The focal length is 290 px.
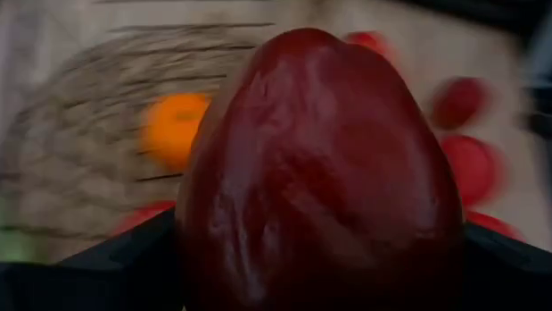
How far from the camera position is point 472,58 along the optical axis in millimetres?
445

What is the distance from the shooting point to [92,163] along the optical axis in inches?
11.24

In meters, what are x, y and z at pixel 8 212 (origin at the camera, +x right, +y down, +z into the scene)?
(-0.240, 0.051, 0.258)

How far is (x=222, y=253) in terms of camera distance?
0.062 metres

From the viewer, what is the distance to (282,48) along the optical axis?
0.242ft

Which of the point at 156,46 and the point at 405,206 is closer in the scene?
the point at 405,206

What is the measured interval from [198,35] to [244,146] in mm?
353

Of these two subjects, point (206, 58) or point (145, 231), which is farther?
point (206, 58)

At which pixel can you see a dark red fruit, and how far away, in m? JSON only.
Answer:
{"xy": [317, 175], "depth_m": 0.062}

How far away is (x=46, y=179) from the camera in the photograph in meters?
0.274

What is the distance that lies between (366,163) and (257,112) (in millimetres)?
27

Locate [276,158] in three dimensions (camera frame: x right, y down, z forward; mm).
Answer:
(0, 1, 63)

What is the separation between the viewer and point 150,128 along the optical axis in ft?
0.814

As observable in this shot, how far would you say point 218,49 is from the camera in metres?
0.365

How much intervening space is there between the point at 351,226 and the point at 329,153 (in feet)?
0.053

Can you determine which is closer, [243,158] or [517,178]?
[243,158]

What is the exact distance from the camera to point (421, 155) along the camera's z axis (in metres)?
0.065

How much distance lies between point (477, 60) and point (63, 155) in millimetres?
569
